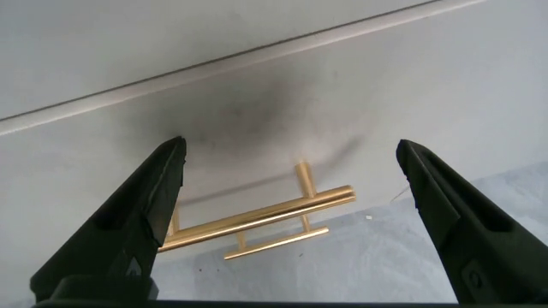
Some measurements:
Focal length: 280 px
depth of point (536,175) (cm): 61.3
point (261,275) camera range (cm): 61.4
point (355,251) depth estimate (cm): 59.9
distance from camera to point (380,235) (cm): 60.4
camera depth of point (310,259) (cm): 60.7
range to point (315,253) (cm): 61.0
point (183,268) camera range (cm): 64.8
